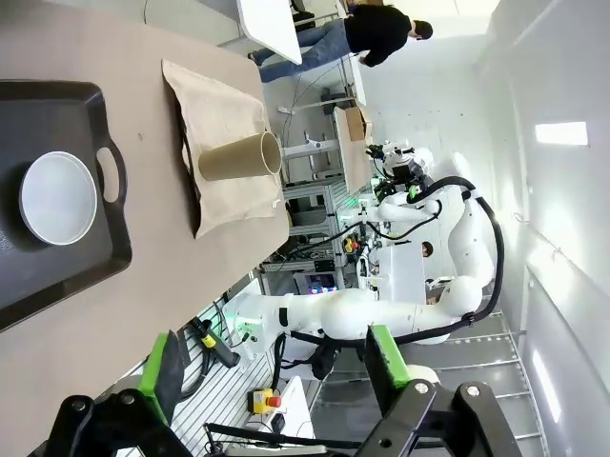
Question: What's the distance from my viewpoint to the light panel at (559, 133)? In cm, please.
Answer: I'd say 250.1 centimetres.

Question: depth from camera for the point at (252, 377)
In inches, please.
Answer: Looks like 43.0 inches.

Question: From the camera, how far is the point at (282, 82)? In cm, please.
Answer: 364.4 centimetres or so.

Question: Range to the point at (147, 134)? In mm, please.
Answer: The point at (147, 134) sits about 565 millimetres away.

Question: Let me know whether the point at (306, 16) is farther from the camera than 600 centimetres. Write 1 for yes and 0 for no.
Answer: 0

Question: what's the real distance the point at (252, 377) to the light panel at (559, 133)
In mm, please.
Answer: Just about 3317 millimetres.

